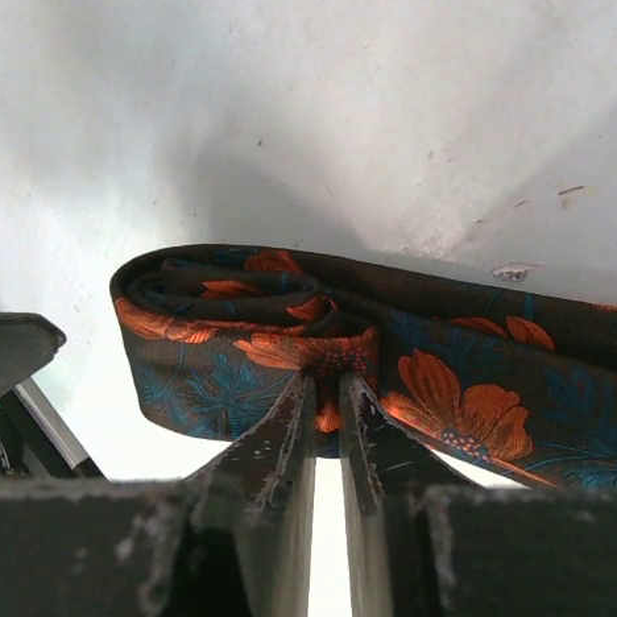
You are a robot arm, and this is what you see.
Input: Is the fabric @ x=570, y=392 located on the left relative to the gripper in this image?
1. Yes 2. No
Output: 2
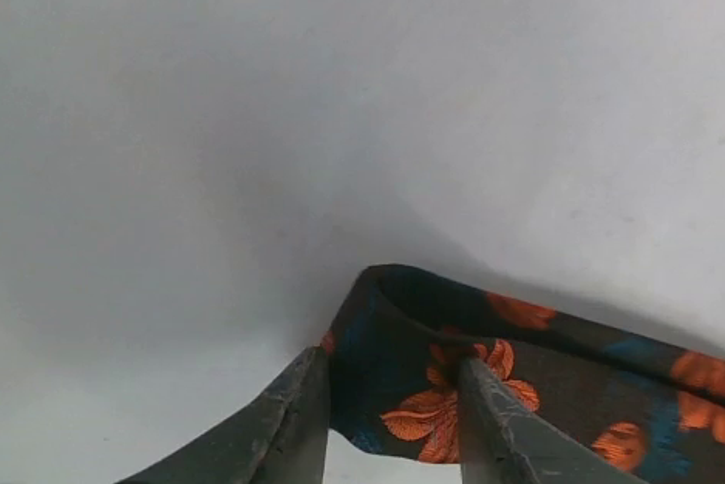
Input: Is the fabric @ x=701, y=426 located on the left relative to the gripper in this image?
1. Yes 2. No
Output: 2
